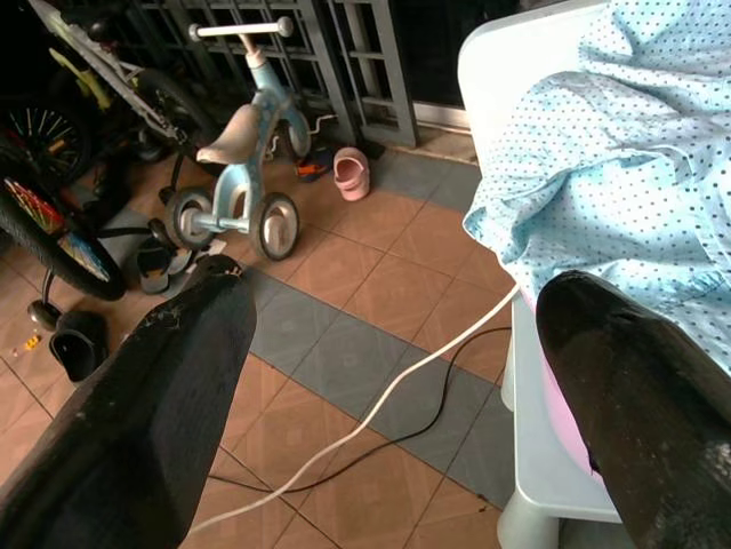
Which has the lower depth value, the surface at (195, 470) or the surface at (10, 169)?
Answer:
The surface at (195, 470)
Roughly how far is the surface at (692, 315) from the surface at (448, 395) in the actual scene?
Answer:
676 millimeters
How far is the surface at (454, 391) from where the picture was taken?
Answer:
866 millimeters
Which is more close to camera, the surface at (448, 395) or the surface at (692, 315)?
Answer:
The surface at (692, 315)
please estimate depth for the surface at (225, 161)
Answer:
1086 millimeters
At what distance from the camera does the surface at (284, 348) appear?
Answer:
1024 millimeters
